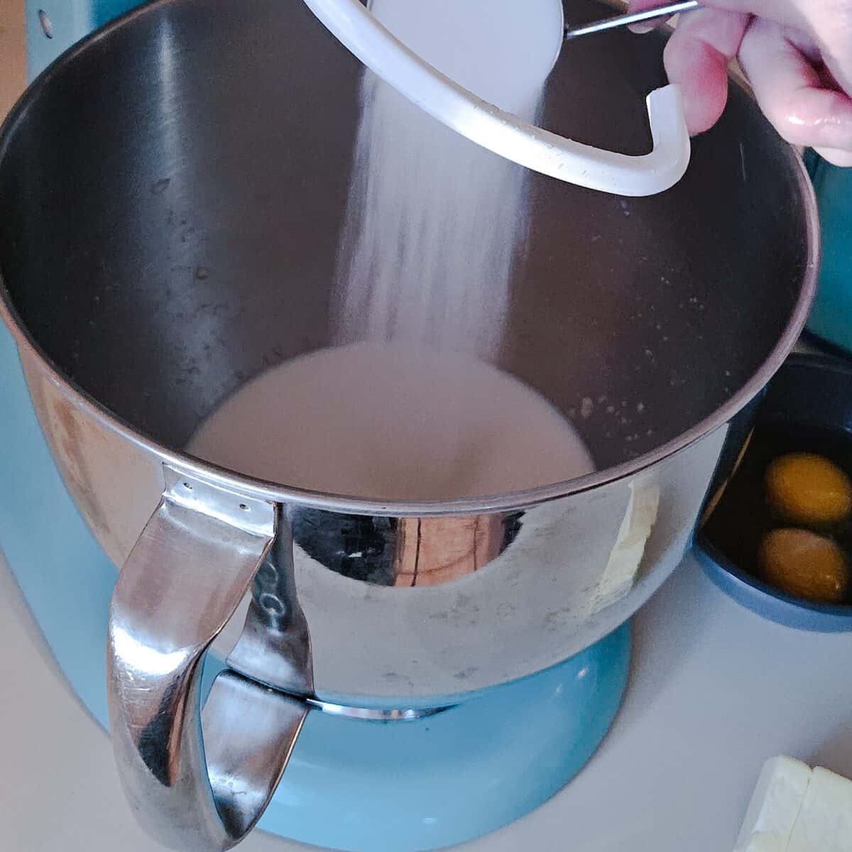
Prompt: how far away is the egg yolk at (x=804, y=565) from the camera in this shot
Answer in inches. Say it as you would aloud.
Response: Twenty-three inches

